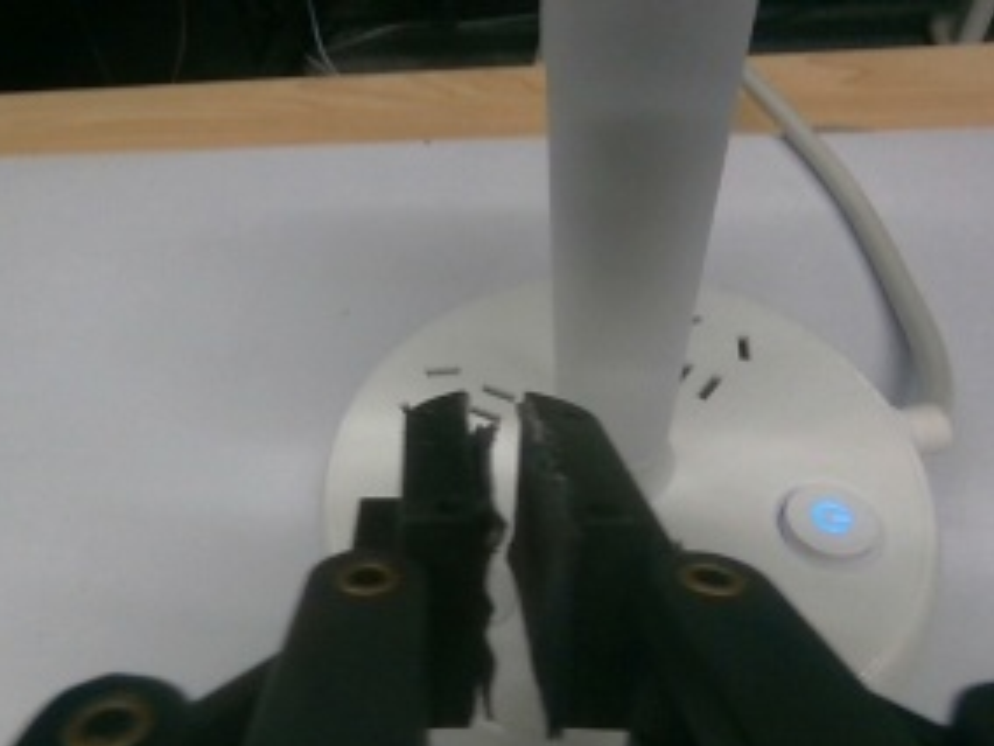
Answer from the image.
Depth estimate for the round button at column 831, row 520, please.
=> I'd say 13.5 cm.
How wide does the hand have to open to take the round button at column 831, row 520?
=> Best guess: 1.6 cm.
